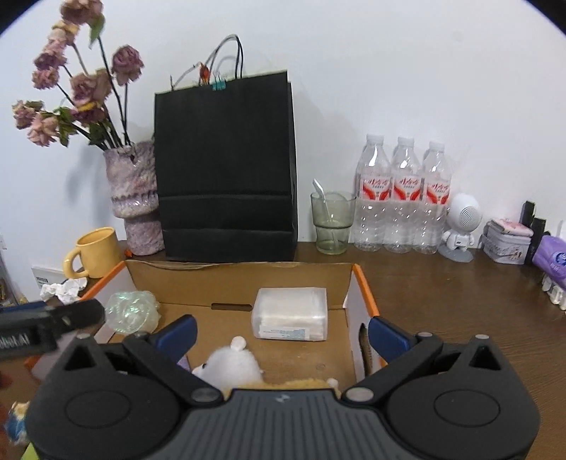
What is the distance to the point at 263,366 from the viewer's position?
26.4 centimetres

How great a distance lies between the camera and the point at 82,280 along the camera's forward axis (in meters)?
0.398

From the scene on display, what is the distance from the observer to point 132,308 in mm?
282

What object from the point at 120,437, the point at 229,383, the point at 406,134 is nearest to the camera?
the point at 120,437

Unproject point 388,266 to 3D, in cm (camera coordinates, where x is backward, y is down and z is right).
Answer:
(-45.0, 2.1, 18.8)

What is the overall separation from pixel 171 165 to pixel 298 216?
271 mm

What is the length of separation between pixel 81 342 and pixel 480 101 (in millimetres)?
668

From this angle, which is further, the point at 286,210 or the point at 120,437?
the point at 286,210

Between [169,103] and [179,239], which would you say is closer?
[169,103]

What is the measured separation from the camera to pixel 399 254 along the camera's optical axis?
0.493 meters

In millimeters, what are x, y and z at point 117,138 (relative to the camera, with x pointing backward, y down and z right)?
(-413, -235, -334)

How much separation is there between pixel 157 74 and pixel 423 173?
23.56 inches

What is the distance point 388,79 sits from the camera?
15.43 inches

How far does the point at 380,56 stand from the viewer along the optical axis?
14.66 inches

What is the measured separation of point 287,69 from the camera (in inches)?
16.28

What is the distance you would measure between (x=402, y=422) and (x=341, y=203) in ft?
1.391

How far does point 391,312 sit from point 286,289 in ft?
0.494

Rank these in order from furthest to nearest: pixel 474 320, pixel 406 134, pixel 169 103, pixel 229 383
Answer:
pixel 406 134, pixel 169 103, pixel 474 320, pixel 229 383

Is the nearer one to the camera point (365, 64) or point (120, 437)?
point (120, 437)

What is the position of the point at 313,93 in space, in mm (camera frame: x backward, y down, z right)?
(-431, -308, 57)

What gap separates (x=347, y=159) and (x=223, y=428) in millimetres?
510

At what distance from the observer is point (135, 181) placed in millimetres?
438

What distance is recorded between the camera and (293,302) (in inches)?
11.71
